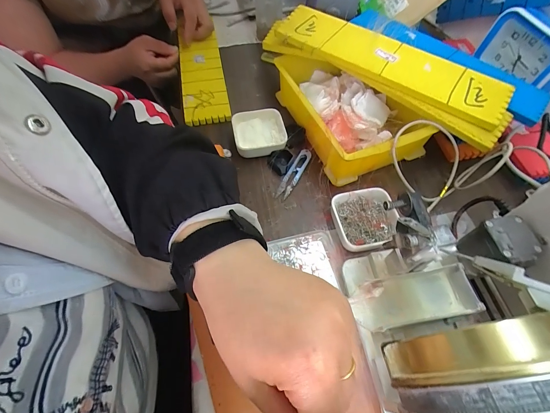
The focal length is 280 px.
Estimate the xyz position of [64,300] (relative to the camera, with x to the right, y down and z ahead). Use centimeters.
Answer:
(-15.6, 6.9, 20.6)

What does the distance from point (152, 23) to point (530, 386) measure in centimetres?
94.2

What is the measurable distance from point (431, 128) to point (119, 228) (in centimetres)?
41.0

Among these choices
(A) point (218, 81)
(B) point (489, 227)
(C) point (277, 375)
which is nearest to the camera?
(C) point (277, 375)

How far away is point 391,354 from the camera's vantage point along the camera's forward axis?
196 mm

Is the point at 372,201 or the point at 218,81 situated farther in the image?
the point at 218,81

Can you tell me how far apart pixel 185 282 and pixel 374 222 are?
0.866ft

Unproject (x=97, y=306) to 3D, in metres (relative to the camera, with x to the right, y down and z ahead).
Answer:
(-0.151, 0.085, 0.238)

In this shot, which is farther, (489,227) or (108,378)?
(489,227)

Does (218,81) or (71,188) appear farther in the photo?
(218,81)

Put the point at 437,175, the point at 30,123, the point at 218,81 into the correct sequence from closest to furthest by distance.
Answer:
the point at 30,123
the point at 437,175
the point at 218,81

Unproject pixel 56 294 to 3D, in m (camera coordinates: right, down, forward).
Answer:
(-0.158, 0.064, 0.202)

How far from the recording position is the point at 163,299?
1.242ft

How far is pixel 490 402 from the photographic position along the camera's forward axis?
134 millimetres

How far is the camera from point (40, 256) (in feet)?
0.658

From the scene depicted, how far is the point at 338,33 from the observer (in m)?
0.451

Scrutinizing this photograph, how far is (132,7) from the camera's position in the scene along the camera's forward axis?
0.735m

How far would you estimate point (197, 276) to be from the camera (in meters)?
0.185

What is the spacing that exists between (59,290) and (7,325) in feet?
0.117

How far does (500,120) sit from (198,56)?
1.780ft

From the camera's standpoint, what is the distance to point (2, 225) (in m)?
0.173

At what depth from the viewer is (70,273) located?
0.722ft

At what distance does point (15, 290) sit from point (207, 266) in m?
0.122
